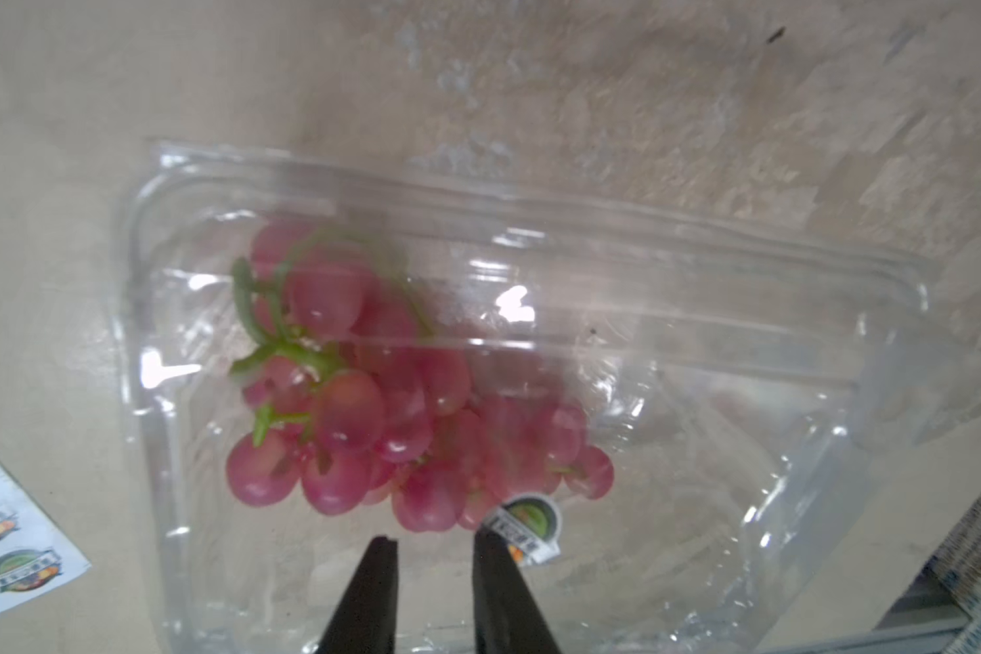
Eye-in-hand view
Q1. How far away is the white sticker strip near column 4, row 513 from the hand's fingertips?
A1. 174 millimeters

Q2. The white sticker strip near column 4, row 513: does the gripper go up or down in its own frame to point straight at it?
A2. down

